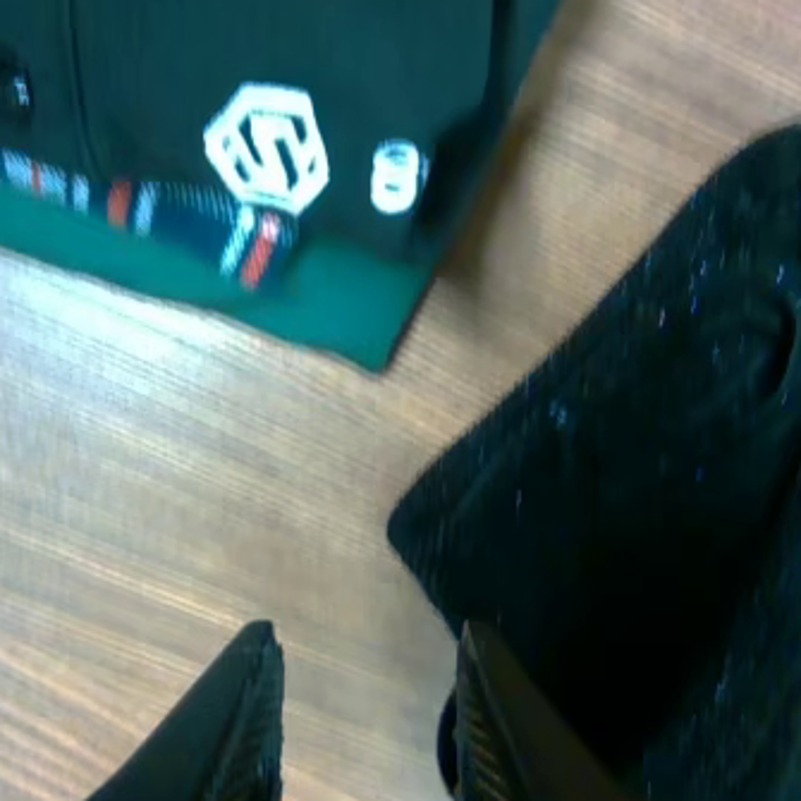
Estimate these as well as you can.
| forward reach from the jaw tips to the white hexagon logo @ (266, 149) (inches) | 2.8 |
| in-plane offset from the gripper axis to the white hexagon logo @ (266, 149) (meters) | left: 0.019 and up: 0.049 |
